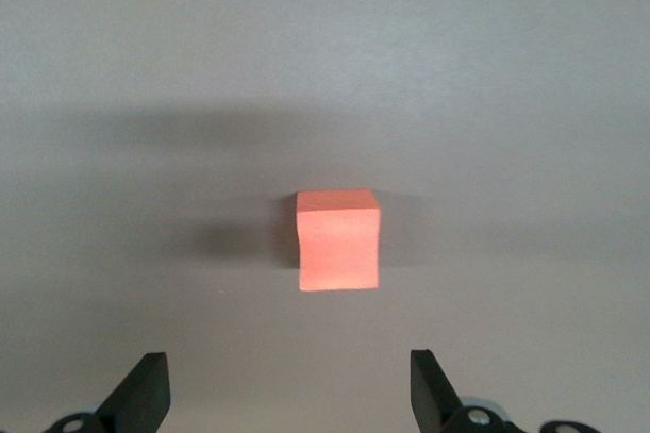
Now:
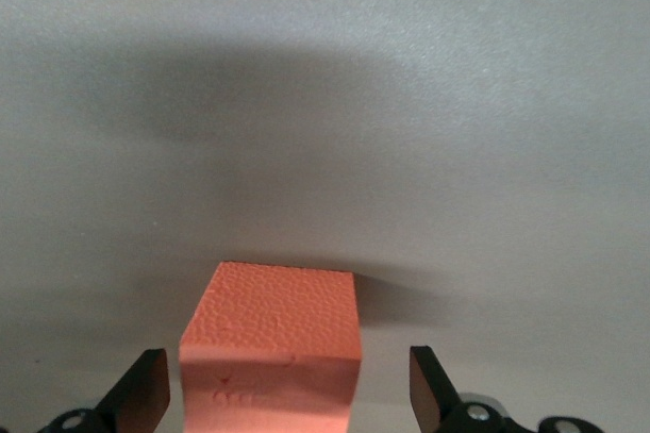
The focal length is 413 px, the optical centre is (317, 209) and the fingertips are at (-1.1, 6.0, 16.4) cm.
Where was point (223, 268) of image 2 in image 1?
[300, 195]
